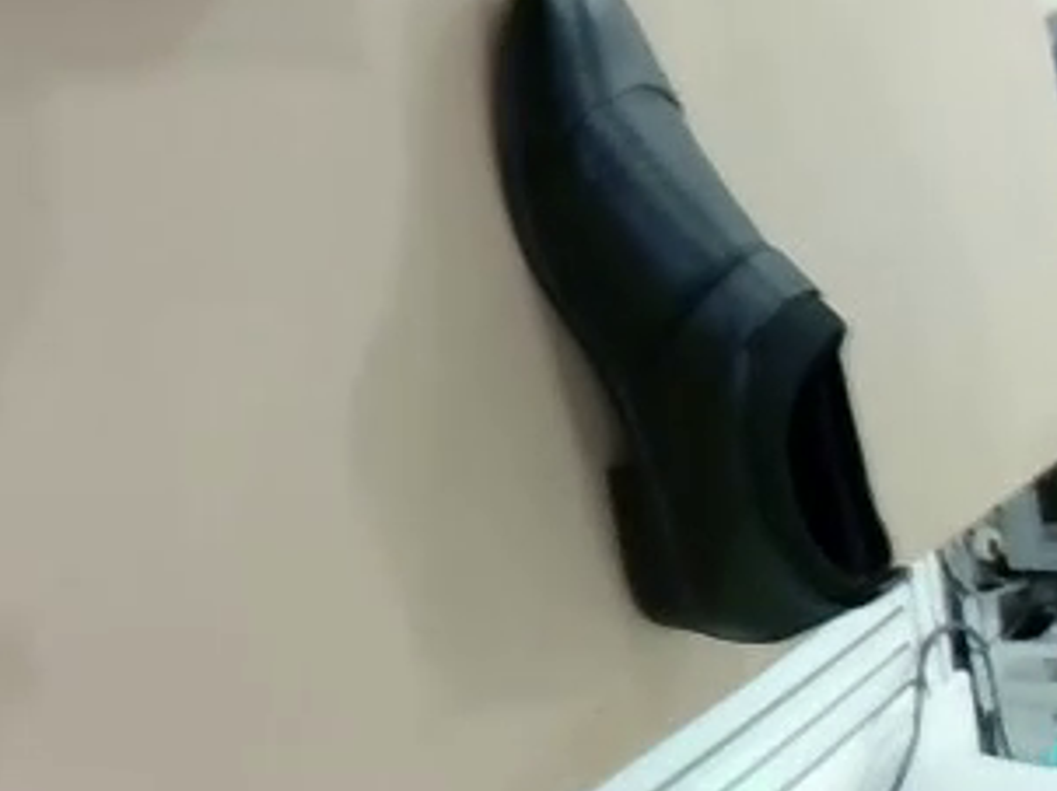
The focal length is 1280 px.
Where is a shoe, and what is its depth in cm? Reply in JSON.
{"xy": [754, 537], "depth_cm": 43.8}
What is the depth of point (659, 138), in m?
0.439
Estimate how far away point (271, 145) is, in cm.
38.3
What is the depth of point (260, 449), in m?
0.381
